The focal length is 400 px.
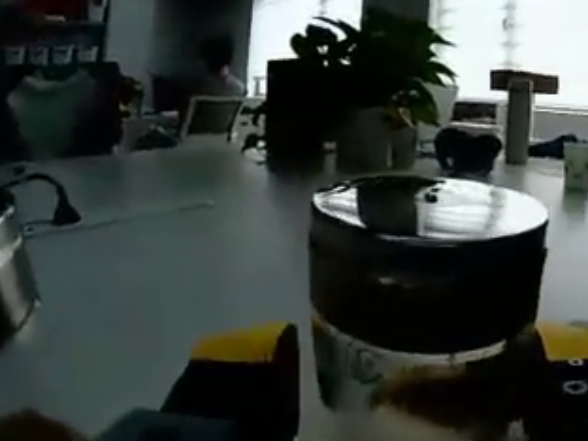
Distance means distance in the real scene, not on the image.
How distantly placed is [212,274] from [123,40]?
497.1 cm

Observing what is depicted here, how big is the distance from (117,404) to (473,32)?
263.3cm

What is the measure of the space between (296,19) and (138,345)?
3.718m

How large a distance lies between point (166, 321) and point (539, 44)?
241.6cm

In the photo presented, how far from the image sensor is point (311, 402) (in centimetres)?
18.8

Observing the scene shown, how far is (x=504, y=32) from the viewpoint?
6.476 feet

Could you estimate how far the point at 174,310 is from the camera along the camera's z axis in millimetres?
276

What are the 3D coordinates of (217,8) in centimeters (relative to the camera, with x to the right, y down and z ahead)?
(-111.1, -254.5, 444.9)

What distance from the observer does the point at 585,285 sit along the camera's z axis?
0.262 m

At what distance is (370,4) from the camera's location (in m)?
2.627

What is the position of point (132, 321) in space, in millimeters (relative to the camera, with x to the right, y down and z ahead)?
(-116, 72, 256)

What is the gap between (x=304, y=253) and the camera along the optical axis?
0.381m

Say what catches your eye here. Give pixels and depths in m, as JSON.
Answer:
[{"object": "pale table", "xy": [172, 270], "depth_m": 0.339}]

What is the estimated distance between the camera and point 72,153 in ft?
3.202

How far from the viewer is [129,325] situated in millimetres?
252

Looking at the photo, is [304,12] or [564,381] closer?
[564,381]

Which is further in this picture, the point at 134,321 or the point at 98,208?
the point at 98,208

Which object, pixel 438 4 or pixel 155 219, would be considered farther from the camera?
pixel 438 4
